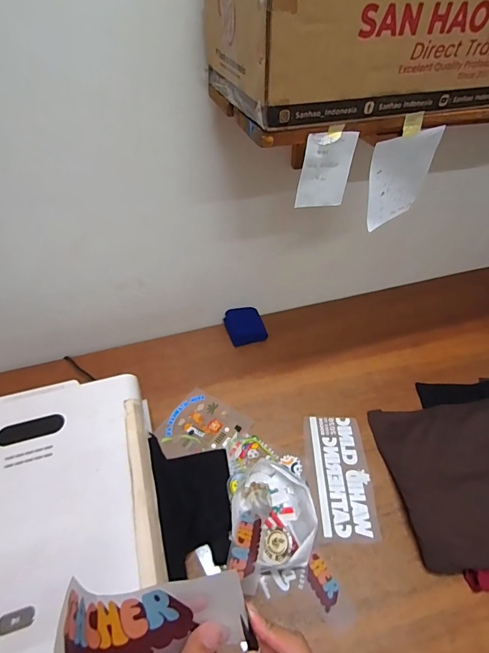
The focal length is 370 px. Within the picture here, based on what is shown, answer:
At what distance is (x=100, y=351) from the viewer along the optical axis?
3.597 ft

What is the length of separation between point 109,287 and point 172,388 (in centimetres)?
32.3

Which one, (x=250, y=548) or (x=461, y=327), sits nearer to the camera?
(x=250, y=548)

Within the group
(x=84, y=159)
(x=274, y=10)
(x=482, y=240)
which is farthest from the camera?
(x=482, y=240)

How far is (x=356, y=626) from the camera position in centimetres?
65.1

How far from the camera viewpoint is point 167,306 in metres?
1.094

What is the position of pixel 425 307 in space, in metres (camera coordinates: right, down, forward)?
(0.598, -0.064, 1.206)

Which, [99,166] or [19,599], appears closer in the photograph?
[19,599]

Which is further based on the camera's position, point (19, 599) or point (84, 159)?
point (84, 159)

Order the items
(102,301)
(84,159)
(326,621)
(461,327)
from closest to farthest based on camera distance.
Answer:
(326,621) → (84,159) → (102,301) → (461,327)

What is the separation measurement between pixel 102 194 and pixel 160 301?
0.345 metres

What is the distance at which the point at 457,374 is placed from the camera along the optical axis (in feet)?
3.411

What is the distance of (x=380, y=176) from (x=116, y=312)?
77.3 centimetres

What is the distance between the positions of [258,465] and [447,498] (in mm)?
421

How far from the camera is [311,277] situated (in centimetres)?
115.5

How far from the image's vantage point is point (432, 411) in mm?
913

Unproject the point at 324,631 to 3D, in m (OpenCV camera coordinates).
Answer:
(0.142, 0.541, 0.649)

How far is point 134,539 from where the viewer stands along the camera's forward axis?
58.5cm

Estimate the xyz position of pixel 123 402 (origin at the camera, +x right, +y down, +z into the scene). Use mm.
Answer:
(-249, 157, 751)

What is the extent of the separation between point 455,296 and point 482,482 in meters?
0.660

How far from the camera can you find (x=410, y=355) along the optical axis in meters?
1.071

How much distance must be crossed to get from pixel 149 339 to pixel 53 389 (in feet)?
1.265

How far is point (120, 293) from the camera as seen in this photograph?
3.332ft
